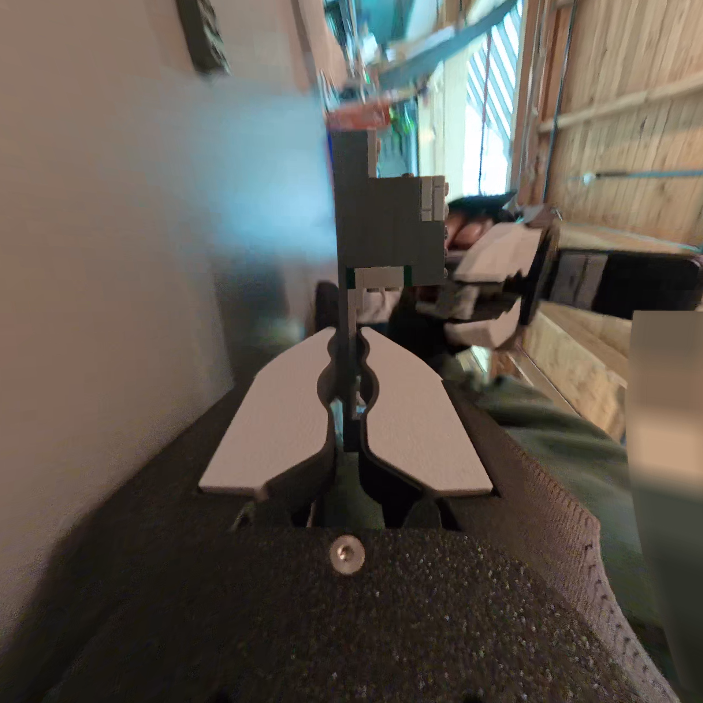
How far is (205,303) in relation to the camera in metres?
0.120

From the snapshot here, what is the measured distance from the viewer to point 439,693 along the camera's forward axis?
37 millimetres

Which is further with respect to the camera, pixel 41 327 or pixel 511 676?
pixel 41 327

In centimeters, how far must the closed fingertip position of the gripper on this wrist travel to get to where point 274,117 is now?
20.8

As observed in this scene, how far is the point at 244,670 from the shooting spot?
38 millimetres

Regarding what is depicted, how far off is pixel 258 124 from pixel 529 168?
18.681 feet

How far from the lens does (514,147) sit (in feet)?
14.330

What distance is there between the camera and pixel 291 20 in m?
0.335

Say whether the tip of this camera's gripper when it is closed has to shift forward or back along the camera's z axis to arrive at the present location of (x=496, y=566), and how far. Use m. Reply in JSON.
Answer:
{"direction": "back", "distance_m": 0.095}

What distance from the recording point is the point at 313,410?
8.2 cm

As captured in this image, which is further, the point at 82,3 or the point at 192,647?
the point at 82,3

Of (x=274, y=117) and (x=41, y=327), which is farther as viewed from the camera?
(x=274, y=117)

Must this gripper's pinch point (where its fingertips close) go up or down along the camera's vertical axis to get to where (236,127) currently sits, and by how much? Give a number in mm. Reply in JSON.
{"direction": "up", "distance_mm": 117}

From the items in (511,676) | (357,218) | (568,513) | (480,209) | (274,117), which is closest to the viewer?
(511,676)

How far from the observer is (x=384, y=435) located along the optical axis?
7.6 cm

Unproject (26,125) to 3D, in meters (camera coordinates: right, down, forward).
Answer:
(-0.070, -0.049, 0.063)

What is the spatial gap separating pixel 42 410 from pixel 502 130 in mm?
6440

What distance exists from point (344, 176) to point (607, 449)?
12.70 inches

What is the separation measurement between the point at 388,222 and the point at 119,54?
3.82 inches

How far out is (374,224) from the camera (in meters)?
0.114

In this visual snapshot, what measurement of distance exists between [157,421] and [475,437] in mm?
92

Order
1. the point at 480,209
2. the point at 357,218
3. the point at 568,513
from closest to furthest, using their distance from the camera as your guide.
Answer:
the point at 568,513 → the point at 357,218 → the point at 480,209

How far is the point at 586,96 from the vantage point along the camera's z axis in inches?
140.66

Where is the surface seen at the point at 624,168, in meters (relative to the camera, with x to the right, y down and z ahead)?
(2.906, -1.947, 3.141)

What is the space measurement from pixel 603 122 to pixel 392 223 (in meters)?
5.002

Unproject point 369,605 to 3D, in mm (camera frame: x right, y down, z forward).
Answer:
(3, 38, 44)

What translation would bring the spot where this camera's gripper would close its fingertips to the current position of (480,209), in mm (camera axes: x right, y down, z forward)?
(94, -93, 67)
